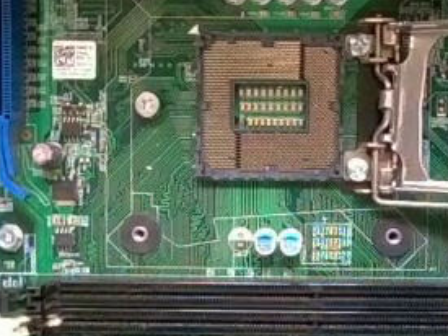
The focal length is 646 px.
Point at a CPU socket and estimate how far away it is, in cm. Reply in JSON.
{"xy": [271, 108], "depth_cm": 19.0}
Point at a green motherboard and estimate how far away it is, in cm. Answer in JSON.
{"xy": [147, 177], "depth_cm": 19.1}
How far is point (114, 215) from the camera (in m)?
0.192
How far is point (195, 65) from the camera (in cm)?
19.0
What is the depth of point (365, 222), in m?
0.192
